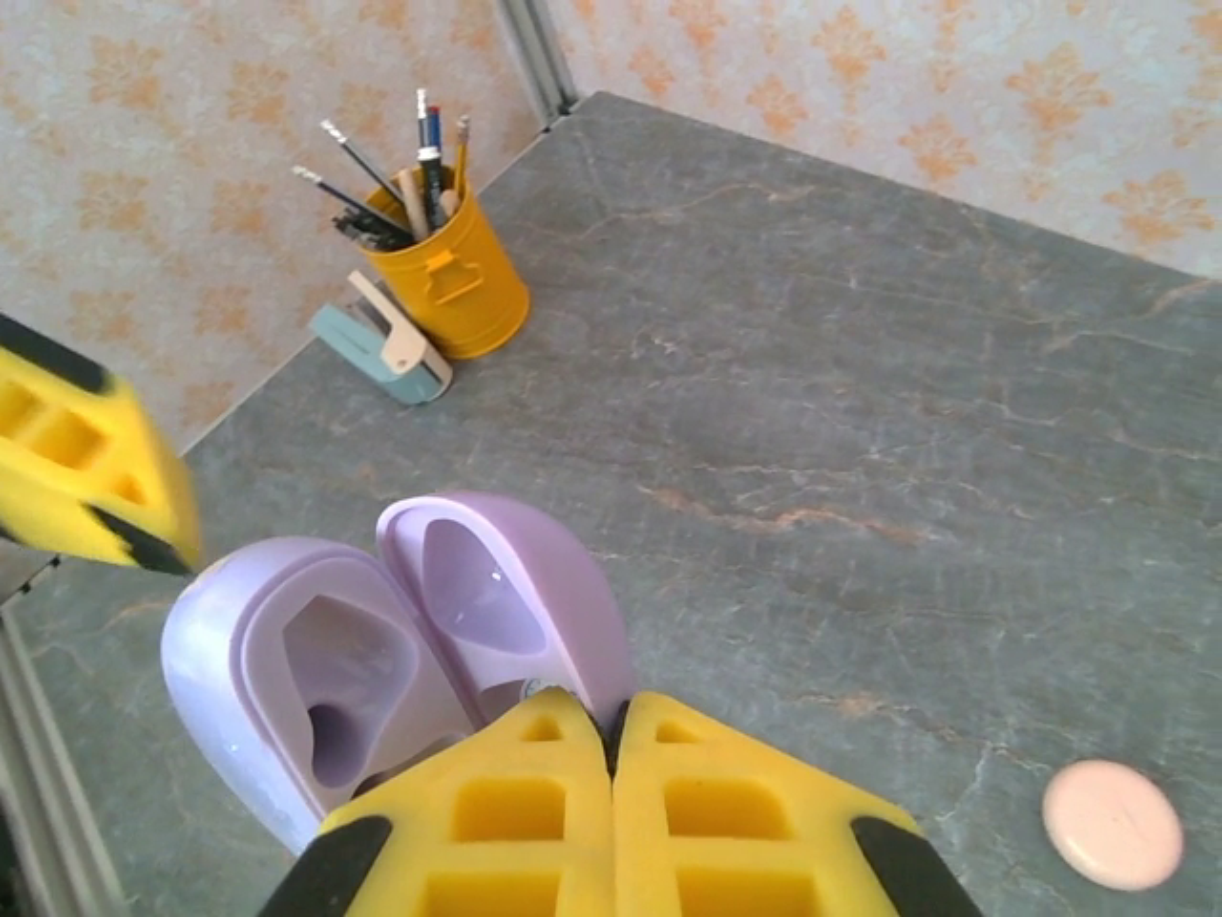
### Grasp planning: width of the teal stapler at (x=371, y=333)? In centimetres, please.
5.3 centimetres

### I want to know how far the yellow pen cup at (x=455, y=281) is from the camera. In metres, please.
Close to 0.530 metres.

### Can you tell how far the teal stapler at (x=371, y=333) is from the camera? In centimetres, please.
59.2 centimetres or so.

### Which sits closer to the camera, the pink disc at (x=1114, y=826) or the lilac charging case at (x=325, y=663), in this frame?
The lilac charging case is the nearer one.

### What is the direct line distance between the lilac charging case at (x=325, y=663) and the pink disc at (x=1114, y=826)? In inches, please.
About 14.0 inches apart.

